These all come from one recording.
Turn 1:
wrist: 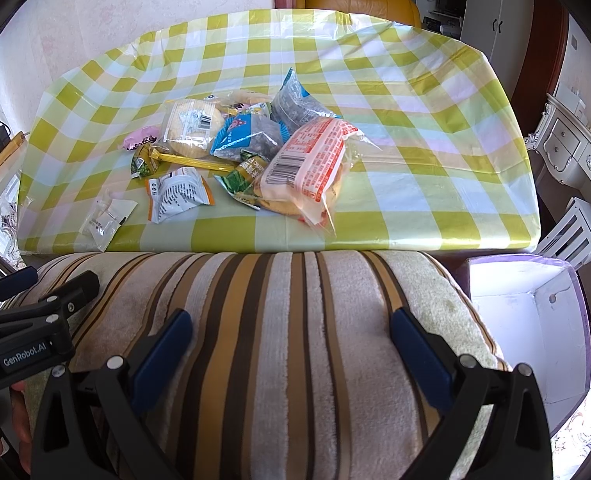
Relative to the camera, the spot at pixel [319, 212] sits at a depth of 17 cm.
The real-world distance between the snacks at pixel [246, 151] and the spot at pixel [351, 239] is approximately 13 cm.
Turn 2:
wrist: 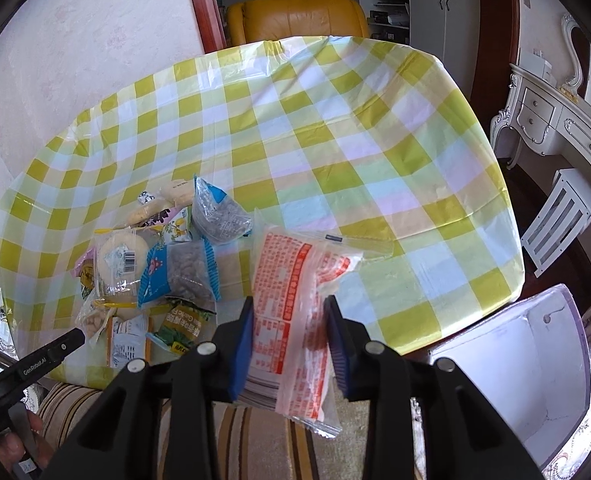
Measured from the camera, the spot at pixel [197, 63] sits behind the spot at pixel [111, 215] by 9 cm.
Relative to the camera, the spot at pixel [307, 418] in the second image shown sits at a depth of 9 cm.
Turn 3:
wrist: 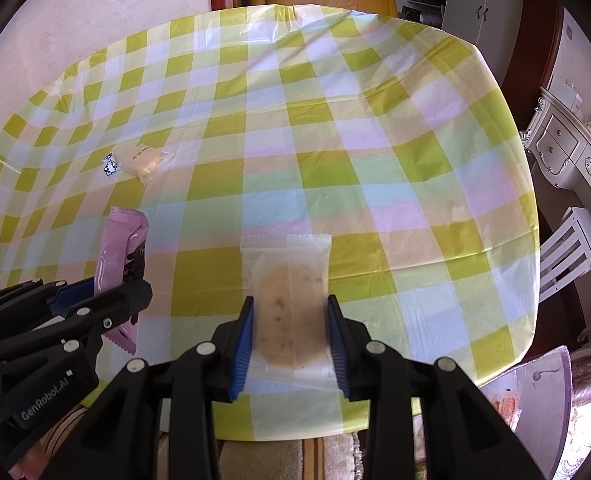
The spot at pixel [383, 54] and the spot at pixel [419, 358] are 40 cm apart.
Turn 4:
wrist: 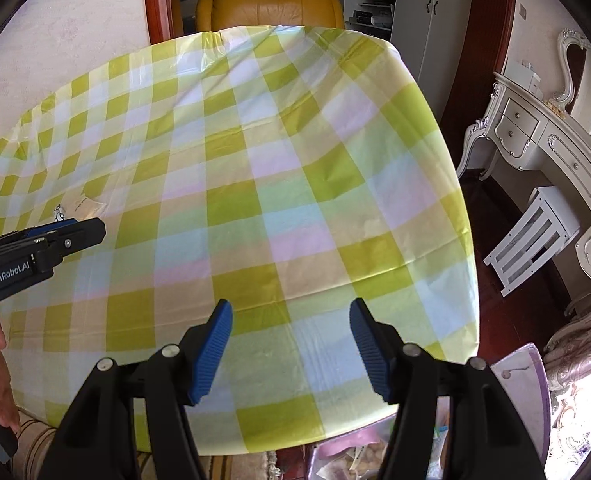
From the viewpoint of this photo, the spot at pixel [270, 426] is 13 cm away.
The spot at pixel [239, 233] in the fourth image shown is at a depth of 22 cm.
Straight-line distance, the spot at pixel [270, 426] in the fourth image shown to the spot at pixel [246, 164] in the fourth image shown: 27 cm.
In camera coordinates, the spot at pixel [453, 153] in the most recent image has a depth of 120 cm.
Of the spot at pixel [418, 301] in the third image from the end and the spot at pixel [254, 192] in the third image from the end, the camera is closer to the spot at pixel [418, 301] in the third image from the end.
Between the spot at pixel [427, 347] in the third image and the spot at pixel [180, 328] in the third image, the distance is 18 cm.
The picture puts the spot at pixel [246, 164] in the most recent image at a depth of 28 cm.
